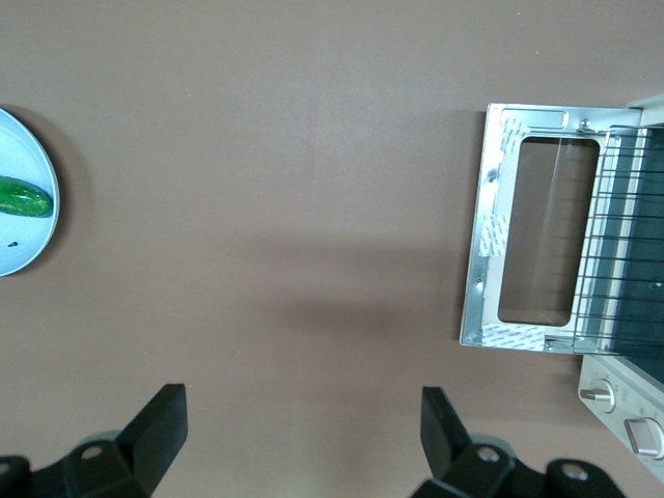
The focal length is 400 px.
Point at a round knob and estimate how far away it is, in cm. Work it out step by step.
Pixel: (644, 431)
Edge pixels: (644, 418), (644, 454)
Span in pixels = 454 - 418 = 36 px
Real span ≈ 3.2 cm
Distance = focal length × real span / span in pixels = 400 × 3.2 / 36 = 35.6 cm
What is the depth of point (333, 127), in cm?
49.3
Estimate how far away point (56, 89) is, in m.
0.50
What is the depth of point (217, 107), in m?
0.49
